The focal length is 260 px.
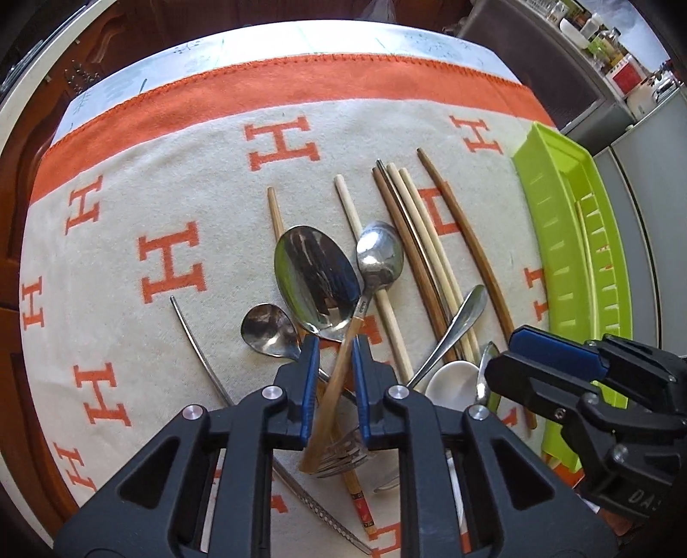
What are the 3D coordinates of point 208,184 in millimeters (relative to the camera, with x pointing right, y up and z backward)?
(-84, 56, -151)

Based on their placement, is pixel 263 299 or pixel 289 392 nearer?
pixel 289 392

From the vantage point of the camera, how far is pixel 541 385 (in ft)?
0.233

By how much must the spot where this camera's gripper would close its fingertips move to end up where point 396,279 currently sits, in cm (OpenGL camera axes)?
(3.6, 2.9, -2.4)

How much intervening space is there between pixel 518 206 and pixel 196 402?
0.907ft

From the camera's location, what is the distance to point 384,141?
175 millimetres

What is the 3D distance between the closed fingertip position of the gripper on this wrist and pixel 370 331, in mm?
24

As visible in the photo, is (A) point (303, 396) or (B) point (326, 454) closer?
(A) point (303, 396)

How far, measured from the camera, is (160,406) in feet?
0.386

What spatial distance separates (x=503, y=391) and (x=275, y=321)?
0.115 meters

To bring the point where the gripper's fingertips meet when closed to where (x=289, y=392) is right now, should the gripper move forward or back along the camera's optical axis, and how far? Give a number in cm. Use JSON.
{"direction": "back", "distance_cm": 5.0}

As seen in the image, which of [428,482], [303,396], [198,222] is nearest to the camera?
[428,482]

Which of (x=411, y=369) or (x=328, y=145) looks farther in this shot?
(x=328, y=145)

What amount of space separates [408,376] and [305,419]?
0.085m

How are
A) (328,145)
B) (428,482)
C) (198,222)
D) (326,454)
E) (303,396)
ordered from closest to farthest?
(428,482) < (303,396) < (326,454) < (198,222) < (328,145)

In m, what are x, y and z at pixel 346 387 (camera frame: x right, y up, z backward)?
(0.005, -0.065, -0.134)

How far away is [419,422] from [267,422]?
4.5 cm

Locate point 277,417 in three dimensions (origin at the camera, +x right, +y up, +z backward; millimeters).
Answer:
(-18, -46, -71)

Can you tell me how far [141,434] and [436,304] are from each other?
20.8cm

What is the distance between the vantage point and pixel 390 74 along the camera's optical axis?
198 mm

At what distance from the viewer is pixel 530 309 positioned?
0.534 ft

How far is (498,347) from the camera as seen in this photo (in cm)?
15.3

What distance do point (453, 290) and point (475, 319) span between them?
0.078 ft

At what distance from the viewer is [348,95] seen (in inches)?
7.20

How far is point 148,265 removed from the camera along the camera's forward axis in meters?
0.135

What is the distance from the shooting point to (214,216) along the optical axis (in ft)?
0.484

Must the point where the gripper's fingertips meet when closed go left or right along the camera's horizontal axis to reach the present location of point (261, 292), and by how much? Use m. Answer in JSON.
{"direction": "left", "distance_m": 0.041}
